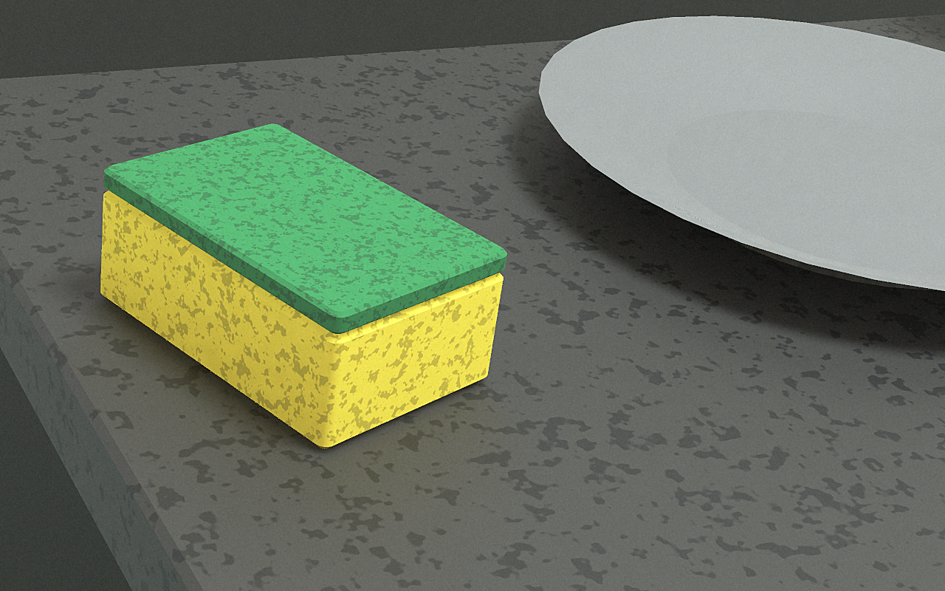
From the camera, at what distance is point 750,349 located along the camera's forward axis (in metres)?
0.475

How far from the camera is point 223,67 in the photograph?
0.606 meters

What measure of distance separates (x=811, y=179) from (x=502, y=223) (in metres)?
0.122

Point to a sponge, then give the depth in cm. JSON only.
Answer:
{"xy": [300, 279], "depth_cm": 39.4}

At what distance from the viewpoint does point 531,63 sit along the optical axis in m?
0.653

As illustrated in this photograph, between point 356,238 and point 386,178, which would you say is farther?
point 386,178

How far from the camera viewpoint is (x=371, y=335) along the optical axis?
1.291ft

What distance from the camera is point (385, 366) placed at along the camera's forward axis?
1.322 ft

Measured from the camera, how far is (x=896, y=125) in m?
0.633

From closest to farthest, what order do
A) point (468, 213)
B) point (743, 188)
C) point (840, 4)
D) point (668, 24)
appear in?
1. point (468, 213)
2. point (743, 188)
3. point (668, 24)
4. point (840, 4)

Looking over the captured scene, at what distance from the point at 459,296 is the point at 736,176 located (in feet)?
0.620

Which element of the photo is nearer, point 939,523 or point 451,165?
point 939,523

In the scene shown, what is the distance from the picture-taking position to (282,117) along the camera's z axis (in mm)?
574

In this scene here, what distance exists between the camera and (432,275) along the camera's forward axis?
40.5cm

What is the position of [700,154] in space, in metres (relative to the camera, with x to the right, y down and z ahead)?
(0.080, -0.049, 0.585)

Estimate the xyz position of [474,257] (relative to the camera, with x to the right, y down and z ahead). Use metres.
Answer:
(0.000, -0.010, 0.416)

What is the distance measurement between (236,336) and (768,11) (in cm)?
77.4

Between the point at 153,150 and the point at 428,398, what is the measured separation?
6.46 inches
